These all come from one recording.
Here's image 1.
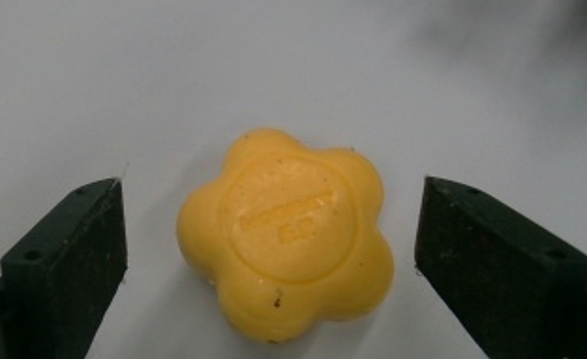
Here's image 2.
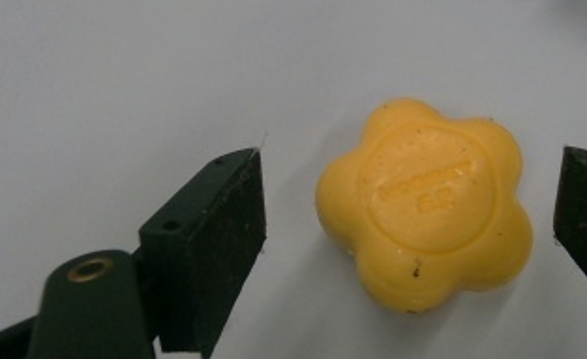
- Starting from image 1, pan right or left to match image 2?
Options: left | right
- left
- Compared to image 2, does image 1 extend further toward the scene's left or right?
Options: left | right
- right
